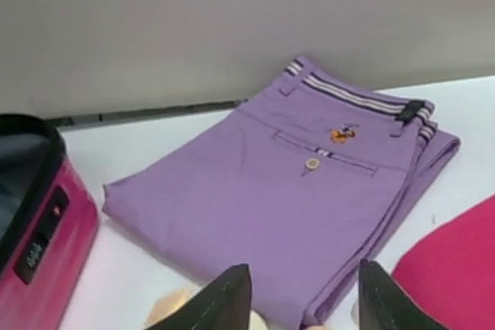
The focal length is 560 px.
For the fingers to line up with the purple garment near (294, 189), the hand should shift 22 mm left.
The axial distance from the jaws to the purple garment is 285 mm.
